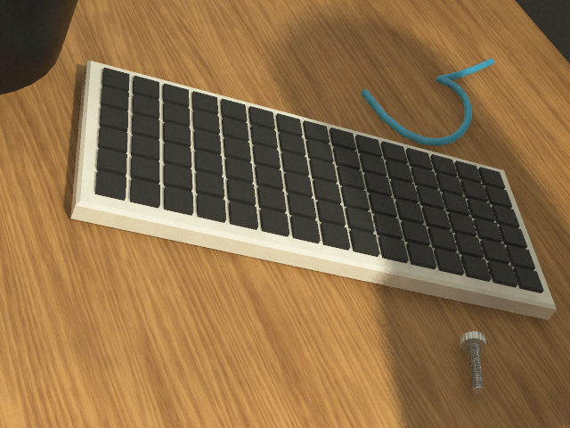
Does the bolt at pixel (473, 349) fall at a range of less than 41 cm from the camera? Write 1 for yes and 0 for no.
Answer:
0
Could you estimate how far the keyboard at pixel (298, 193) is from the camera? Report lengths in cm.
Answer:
Roughly 60 cm.
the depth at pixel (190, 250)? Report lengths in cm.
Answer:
Roughly 55 cm from the viewpoint.
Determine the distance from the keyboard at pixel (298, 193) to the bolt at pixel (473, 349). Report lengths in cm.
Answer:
14 cm
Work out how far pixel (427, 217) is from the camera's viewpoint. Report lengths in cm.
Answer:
It's about 63 cm away.
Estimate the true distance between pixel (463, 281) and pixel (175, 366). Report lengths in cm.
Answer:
approx 20 cm
